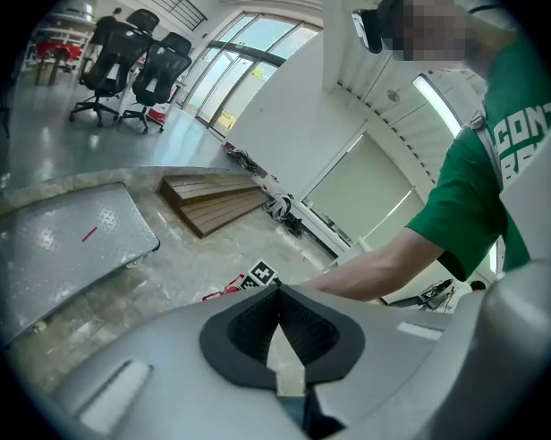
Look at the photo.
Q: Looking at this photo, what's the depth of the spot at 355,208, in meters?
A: 2.810 meters
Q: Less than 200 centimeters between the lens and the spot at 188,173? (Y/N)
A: Y
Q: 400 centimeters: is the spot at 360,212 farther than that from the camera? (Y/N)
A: N
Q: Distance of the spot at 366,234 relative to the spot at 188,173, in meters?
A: 3.630 meters
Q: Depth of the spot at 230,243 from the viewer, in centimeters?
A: 131.8 centimeters
